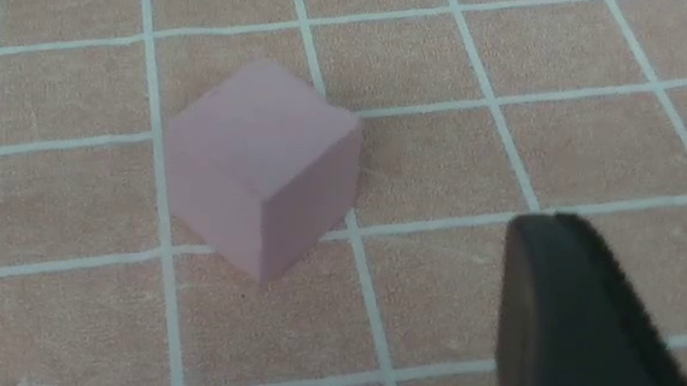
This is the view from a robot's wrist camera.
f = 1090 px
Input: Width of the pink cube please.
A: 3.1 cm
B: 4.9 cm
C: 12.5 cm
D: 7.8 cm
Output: B
